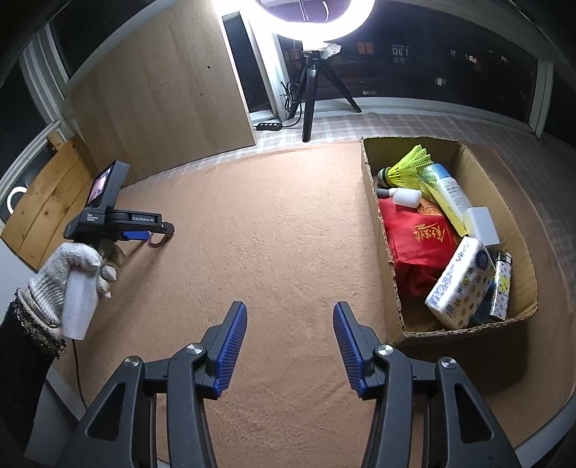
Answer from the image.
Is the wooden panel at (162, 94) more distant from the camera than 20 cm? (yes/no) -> Yes.
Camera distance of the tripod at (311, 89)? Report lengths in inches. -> 13.4
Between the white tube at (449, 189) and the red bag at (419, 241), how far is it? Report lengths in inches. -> 4.4
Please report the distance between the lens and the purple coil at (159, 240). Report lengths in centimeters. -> 33.5
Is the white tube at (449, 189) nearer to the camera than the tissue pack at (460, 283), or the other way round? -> tissue pack
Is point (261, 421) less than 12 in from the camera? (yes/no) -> Yes.
